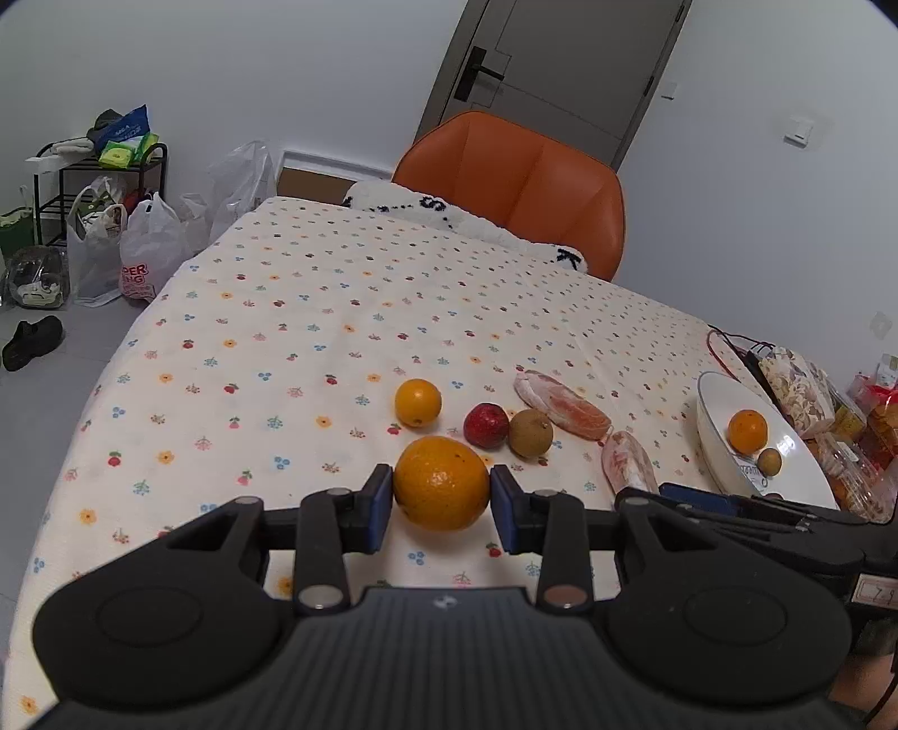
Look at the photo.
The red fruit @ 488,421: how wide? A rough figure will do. 24 mm
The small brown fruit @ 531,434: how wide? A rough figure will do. 25 mm
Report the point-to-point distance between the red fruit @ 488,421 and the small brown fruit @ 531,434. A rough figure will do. 26 mm
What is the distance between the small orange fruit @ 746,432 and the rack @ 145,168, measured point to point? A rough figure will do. 1800 mm
